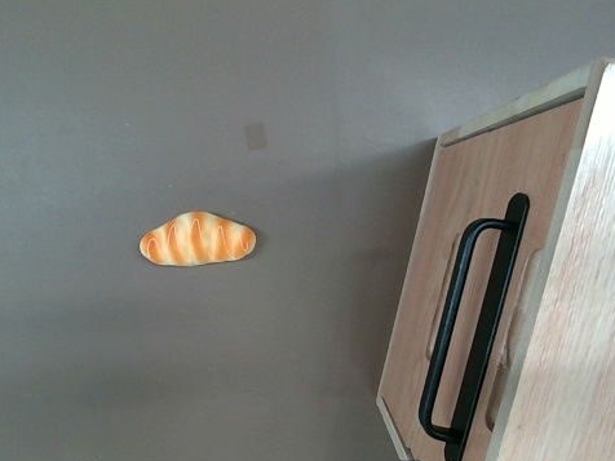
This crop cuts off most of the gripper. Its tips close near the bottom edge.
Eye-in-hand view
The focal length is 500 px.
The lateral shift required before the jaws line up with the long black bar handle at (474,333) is 16 centimeters right.
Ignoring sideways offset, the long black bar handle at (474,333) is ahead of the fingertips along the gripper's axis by 21 centimeters.
